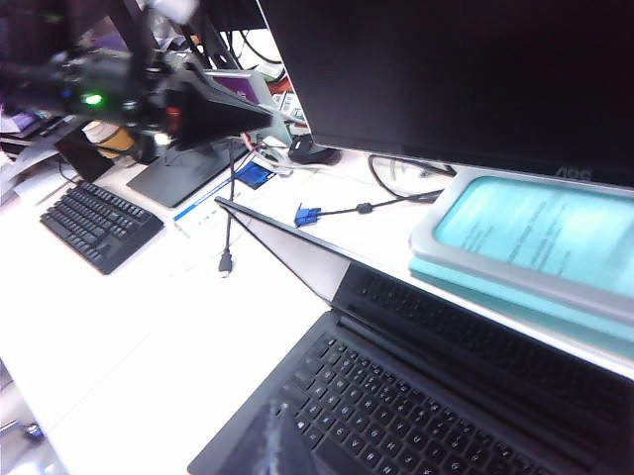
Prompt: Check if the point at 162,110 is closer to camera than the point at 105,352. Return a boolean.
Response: True

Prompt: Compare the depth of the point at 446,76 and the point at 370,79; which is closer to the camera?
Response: The point at 446,76.

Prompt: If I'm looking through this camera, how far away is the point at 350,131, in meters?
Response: 0.444 metres.

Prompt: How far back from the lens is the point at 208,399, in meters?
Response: 0.523 metres.

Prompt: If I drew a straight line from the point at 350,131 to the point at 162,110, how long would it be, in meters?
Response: 0.180 metres.

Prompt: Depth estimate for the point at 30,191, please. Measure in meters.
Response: 1.158 metres.

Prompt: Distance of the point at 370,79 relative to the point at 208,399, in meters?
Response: 0.392 metres.

